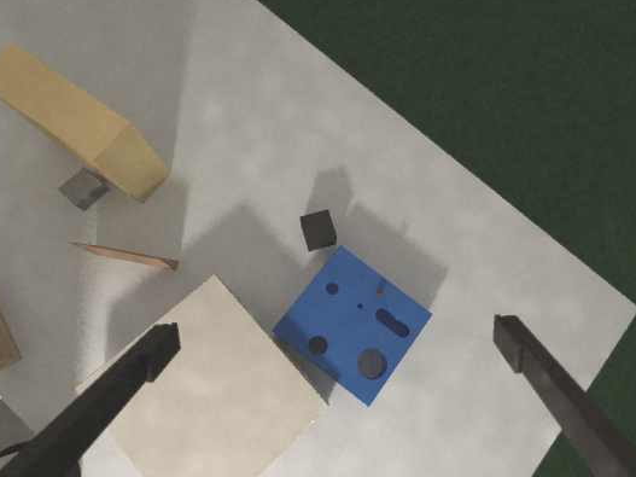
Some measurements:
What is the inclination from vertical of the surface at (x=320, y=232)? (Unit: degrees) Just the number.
89
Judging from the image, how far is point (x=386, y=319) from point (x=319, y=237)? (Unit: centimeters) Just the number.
12.0
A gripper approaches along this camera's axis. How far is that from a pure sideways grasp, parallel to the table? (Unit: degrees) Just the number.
74
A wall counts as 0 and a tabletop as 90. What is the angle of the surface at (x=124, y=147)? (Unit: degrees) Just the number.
0
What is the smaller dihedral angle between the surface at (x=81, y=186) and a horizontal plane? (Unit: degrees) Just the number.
0
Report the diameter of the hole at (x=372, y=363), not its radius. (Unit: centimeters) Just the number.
3.2
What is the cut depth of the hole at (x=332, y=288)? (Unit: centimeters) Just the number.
0.9
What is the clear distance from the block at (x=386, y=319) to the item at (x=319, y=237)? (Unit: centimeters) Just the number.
1.0
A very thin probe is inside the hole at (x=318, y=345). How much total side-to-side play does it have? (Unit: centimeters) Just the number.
2.1
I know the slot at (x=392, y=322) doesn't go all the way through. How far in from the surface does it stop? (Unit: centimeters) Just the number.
1.7
